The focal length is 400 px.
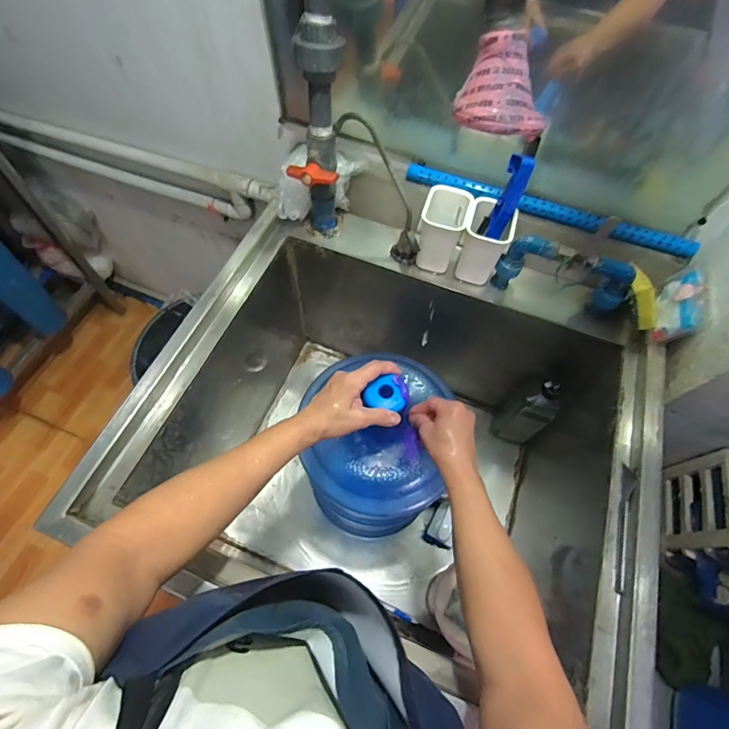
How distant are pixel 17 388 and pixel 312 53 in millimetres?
1556

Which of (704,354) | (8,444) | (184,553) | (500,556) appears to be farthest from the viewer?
(8,444)

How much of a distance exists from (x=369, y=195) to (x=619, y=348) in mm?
511

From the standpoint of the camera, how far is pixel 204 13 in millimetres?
636

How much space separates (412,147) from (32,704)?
78.8 centimetres

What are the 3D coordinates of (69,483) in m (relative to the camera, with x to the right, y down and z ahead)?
(-0.365, 0.147, 0.499)

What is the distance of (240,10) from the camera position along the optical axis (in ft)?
2.01

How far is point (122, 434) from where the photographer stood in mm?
548

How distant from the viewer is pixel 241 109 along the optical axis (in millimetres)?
770

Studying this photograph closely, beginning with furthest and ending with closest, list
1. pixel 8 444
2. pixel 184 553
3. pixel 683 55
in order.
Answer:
pixel 8 444, pixel 683 55, pixel 184 553

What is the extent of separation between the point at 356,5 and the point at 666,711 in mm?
1133

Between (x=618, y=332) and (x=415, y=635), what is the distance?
0.66 m

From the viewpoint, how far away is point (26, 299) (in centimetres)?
114.1

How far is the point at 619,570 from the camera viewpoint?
19.57 inches

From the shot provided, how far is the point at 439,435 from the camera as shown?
501 mm

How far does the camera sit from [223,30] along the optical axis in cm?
64.6

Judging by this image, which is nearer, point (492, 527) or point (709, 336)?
point (492, 527)

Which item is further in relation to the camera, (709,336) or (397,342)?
(397,342)

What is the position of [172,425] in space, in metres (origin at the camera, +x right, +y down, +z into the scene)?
(-0.282, 0.089, 0.591)

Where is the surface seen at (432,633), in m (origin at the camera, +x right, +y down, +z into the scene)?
(0.126, 0.500, 0.751)

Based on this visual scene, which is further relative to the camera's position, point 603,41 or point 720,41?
point 720,41

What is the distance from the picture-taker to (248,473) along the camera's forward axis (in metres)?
0.41

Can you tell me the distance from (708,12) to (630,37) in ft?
3.12
